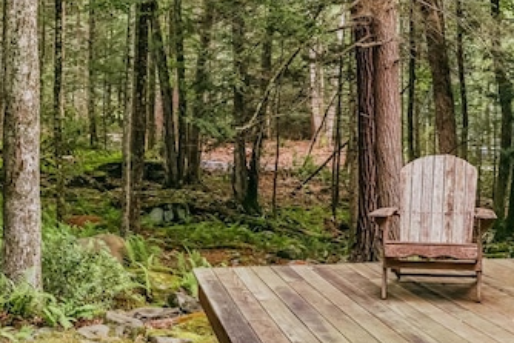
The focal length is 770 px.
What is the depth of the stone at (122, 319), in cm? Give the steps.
Endpoints: (105, 313), (144, 327)
Physical size ≈ 32.0 cm
Size in the image = sqrt((144 - 105)^2 + (327 - 313)^2) = 41 px
Distance = focal length * physical size / size in the image = 770 * 32.0 / 41 = 601.0 cm
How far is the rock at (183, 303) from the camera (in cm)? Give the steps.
Endpoints: (169, 294), (198, 310)
Physical size ≈ 28.2 cm
Size in the image = sqrt((198 - 169)^2 + (310 - 294)^2) = 33 px
Distance = focal length * physical size / size in the image = 770 * 28.2 / 33 = 658.0 cm
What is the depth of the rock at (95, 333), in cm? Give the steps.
Endpoints: (78, 333), (110, 329)
Physical size ≈ 23.0 cm
Size in the image = sqrt((110 - 78)^2 + (333 - 329)^2) = 32 px
Distance = focal length * physical size / size in the image = 770 * 23.0 / 32 = 553.4 cm
